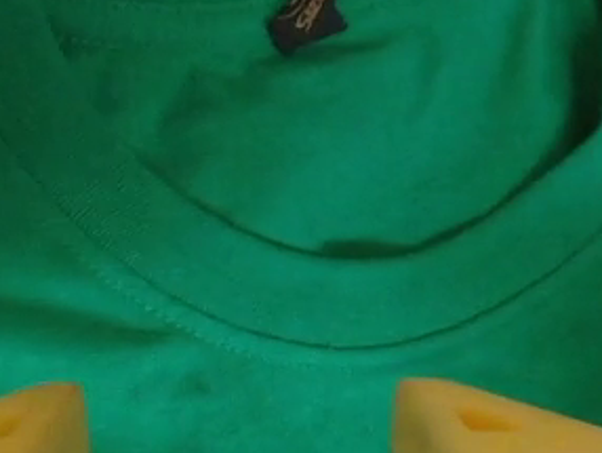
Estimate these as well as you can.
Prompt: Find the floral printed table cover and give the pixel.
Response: no floral printed table cover in this image

